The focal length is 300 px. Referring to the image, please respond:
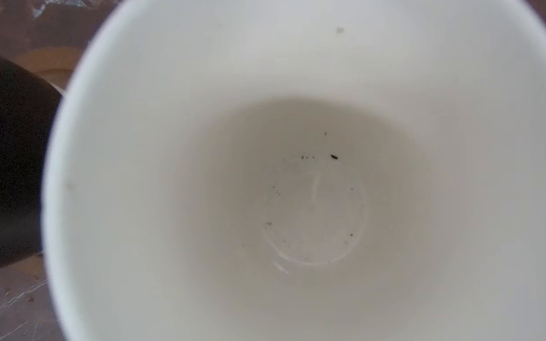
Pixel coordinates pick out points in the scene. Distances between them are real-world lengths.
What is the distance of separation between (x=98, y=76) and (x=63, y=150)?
12 millimetres

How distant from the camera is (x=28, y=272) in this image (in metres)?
0.18

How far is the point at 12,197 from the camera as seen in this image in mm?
101

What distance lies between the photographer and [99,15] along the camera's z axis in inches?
6.98

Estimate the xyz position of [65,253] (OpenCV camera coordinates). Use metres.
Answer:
(-0.030, 0.012, 0.048)

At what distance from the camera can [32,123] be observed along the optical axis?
0.357ft

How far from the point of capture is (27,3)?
7.22 inches

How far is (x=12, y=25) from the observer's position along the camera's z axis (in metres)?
0.18

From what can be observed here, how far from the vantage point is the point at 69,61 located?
166 millimetres

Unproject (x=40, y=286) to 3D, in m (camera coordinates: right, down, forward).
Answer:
(-0.125, 0.060, 0.176)

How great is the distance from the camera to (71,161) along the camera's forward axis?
0.05 metres

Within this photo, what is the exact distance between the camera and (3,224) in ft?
0.33

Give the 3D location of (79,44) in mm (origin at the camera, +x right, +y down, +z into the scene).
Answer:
(-103, -63, 178)
